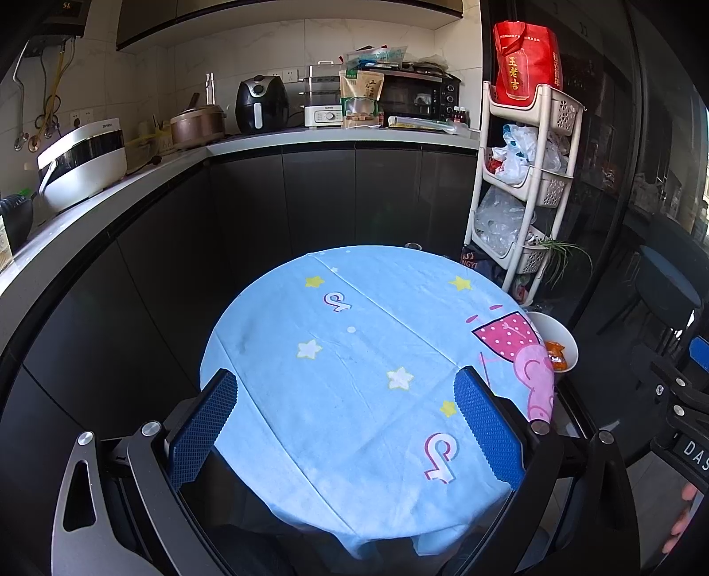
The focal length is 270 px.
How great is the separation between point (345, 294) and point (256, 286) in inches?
7.00

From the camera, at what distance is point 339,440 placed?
27.9 cm

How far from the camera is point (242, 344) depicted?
39.3 centimetres

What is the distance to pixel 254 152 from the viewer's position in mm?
954

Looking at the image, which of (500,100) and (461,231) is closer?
(500,100)

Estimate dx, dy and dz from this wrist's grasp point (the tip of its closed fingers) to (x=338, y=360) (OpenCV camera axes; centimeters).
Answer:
(-1.1, 5.2, 24.4)

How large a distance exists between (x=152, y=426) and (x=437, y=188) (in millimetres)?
1351

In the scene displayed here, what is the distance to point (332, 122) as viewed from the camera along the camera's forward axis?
1.112 metres

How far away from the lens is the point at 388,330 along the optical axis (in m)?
0.418

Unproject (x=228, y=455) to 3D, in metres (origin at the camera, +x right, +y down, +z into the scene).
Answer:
(-0.137, 0.183, 0.255)

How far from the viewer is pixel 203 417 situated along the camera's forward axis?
0.264 feet

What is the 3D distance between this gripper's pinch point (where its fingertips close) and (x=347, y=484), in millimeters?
192

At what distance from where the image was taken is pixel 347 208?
1.172 m

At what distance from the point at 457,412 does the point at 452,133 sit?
4.210 feet

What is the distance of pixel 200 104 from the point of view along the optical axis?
1.141m

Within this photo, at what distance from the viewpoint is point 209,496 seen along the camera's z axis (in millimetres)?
610

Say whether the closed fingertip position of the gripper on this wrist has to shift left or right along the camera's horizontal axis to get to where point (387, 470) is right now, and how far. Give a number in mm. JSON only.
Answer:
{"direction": "right", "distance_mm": 45}

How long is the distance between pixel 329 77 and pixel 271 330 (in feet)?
4.255

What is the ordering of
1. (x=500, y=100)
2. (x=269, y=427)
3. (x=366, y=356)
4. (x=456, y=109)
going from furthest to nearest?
(x=456, y=109)
(x=500, y=100)
(x=366, y=356)
(x=269, y=427)

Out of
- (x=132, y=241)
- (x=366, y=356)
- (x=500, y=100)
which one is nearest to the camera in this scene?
(x=366, y=356)

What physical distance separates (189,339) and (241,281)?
1.929ft

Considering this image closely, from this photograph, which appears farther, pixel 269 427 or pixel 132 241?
pixel 132 241

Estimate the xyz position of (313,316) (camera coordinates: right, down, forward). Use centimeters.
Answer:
(-5.4, 3.0, 44.7)

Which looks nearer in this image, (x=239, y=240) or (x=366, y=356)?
(x=366, y=356)

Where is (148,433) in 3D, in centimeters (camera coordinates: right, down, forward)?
(-6.3, 4.3, 6.2)

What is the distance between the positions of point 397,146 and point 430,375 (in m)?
1.032

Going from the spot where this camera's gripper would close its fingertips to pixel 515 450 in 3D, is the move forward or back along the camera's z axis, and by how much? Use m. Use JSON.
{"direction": "back", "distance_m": 0.071}
